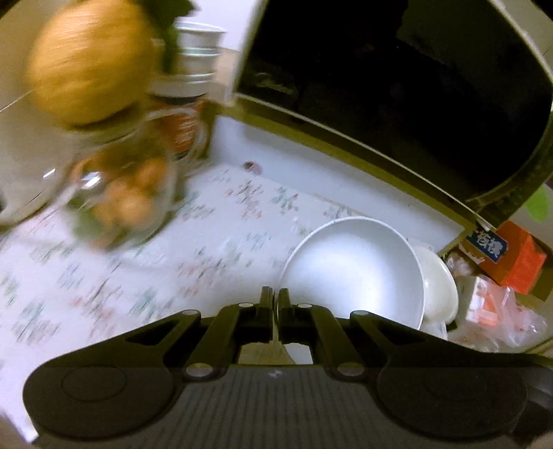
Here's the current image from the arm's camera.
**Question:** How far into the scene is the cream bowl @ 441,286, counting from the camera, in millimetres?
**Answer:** 321 mm

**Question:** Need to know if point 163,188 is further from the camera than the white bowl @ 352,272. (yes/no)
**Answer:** yes

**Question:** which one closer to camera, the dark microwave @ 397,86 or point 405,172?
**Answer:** the dark microwave @ 397,86

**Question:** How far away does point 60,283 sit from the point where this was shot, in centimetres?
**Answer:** 17.8 cm

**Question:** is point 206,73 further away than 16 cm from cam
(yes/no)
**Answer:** yes

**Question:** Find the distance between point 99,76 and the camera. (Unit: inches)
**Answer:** 4.0 in

